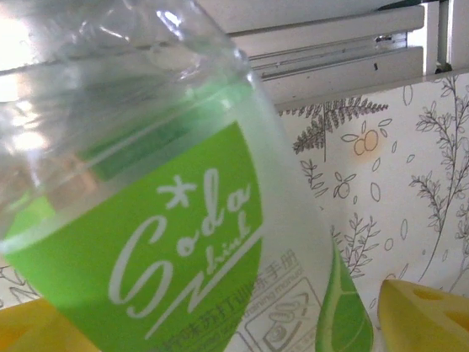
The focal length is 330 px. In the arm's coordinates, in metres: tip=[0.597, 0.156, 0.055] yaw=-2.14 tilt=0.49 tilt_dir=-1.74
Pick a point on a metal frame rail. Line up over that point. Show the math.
Metal frame rail: at (332, 52)
Going straight down, the gripper lands at: (202, 253)
Gap right in the picture ≈ 0.066 m
Gap up in the picture ≈ 0.072 m
Picture right, in the arm's axes = (cos(yaw), sin(yaw)) = (cos(-2.14), sin(-2.14)) = (-0.539, -0.842)
Picture up, in the arm's axes = (-sin(yaw), cos(yaw)) = (0.842, -0.539)
Move = gap right × picture right + gap up × picture up = 0.066 × (-0.539, -0.842) + 0.072 × (0.842, -0.539) = (0.025, -0.094) m
Goal = tip + move = (0.597, 0.156) + (0.025, -0.094) = (0.622, 0.062) m
Distance to move = √(0.025² + (-0.094)²) = 0.097 m
Already lined up (within 0.02 m)? 0.097 ≥ 0.02, so no
